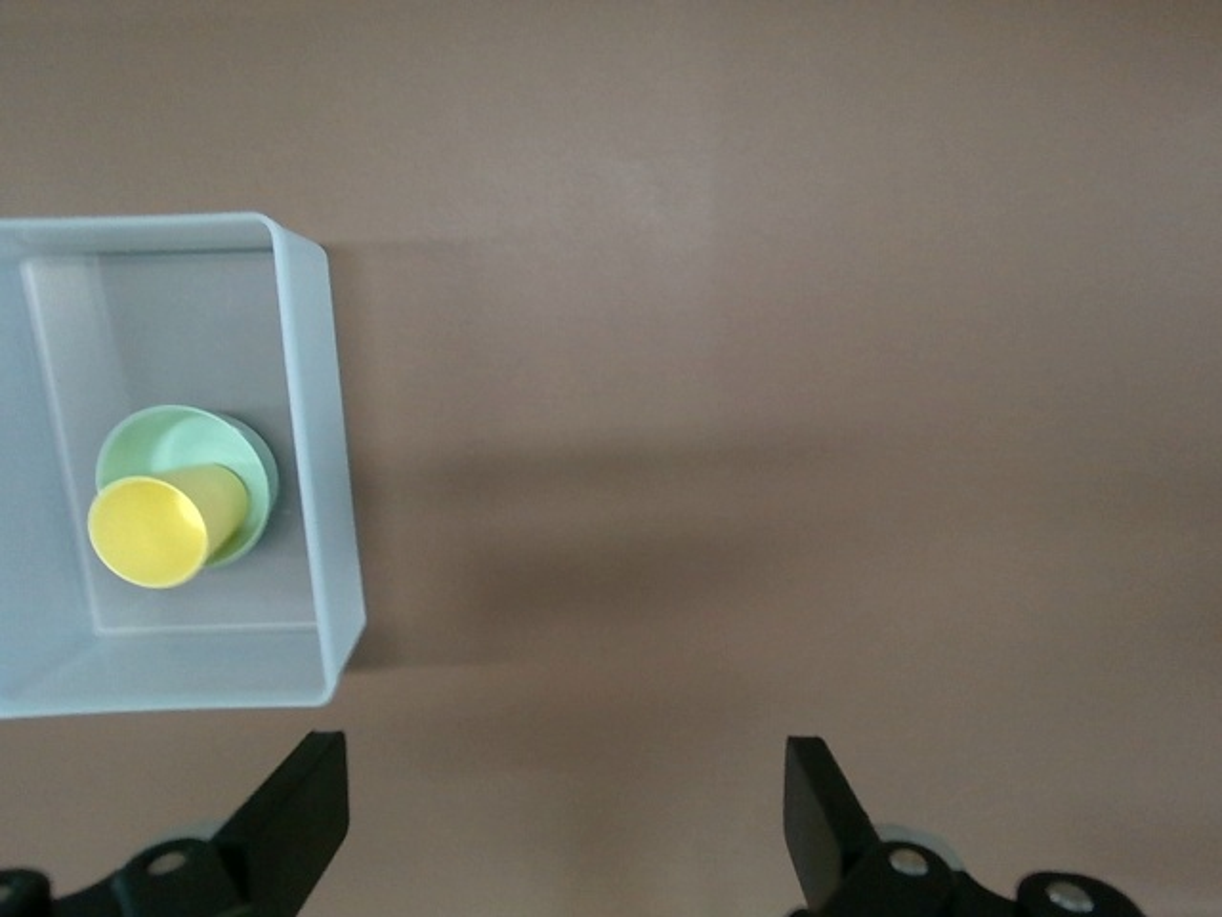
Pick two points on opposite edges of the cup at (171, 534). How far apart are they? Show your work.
True span ≈ 7.2 cm
Edge pixels: (162, 473), (179, 584)
Span in pixels = √((179 - 162)² + (584 - 473)²) = 112 px
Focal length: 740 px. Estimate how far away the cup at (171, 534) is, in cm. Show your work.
Distance = focal length · true span / span in pixels = 740 · 7.2 / 112 = 47.6 cm
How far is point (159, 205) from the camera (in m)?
0.52
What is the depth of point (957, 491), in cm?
58.0
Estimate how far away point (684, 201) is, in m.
0.53
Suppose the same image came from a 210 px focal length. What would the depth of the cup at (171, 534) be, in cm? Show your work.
Distance = focal length · true span / span in pixels = 210 · 7.2 / 112 = 13.5 cm
